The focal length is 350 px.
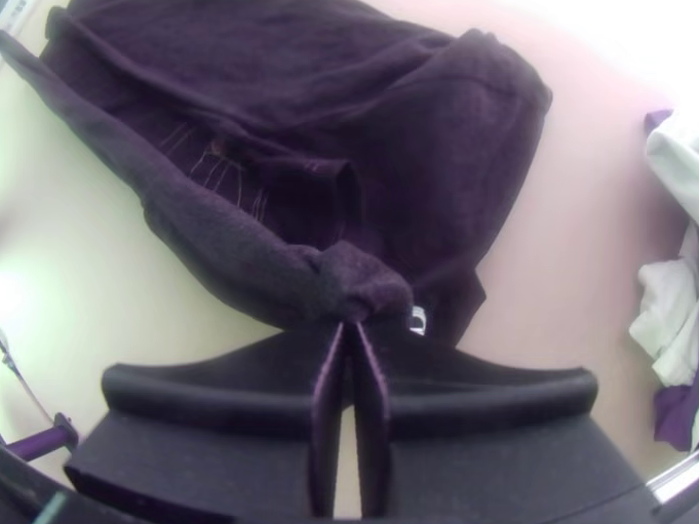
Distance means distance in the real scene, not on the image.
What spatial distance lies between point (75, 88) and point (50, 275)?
212 millimetres

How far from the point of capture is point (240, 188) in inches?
9.47

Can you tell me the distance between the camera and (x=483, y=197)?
0.188 metres

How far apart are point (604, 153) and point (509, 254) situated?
115 mm

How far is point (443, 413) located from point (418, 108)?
0.183 meters

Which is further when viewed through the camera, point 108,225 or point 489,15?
point 108,225

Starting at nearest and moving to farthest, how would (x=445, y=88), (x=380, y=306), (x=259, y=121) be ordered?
(x=380, y=306), (x=445, y=88), (x=259, y=121)

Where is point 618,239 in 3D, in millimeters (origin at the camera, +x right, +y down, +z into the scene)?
(202, -11, 209)

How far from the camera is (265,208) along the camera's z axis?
23.4 cm

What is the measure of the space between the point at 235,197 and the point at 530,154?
201mm

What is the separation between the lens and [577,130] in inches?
8.35

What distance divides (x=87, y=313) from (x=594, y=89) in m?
0.509

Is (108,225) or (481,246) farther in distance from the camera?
(108,225)

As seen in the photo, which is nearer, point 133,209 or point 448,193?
point 448,193

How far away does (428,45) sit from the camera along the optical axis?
0.204 m

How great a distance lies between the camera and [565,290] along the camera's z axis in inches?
8.57

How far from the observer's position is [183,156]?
25.4cm

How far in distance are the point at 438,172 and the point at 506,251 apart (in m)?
0.081

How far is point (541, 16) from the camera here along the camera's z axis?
8.31 inches

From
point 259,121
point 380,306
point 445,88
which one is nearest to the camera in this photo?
point 380,306

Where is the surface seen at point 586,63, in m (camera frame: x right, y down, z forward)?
(0.198, -0.158, 0.207)

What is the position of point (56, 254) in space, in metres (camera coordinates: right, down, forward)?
(-0.325, 0.002, 0.293)

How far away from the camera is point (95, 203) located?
0.918 feet
